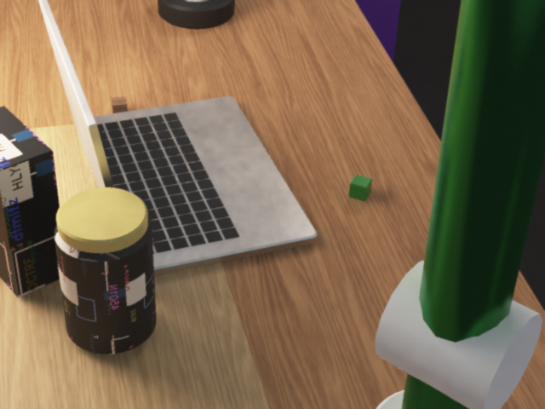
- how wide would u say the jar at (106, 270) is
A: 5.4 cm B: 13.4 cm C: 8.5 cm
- C
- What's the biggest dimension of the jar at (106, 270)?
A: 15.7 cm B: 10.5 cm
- A
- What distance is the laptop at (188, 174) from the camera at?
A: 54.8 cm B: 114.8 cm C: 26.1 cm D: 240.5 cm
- B
